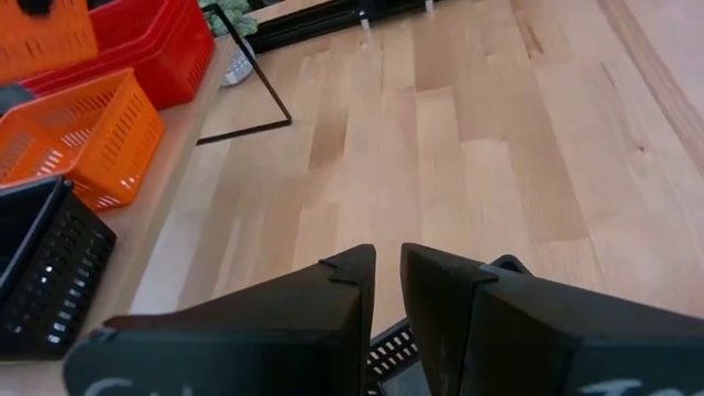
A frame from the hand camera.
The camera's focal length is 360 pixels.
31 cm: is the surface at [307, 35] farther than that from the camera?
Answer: yes
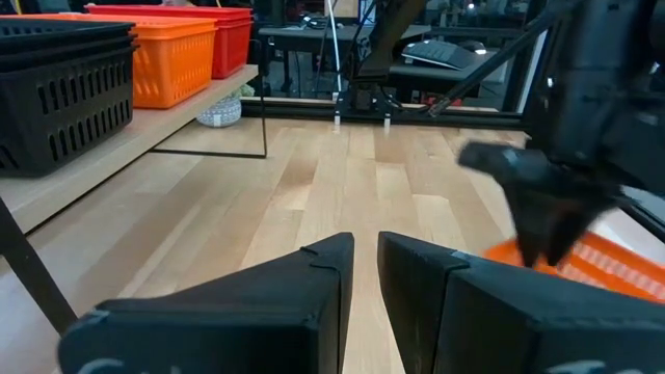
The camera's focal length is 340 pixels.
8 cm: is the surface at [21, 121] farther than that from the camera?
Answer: yes
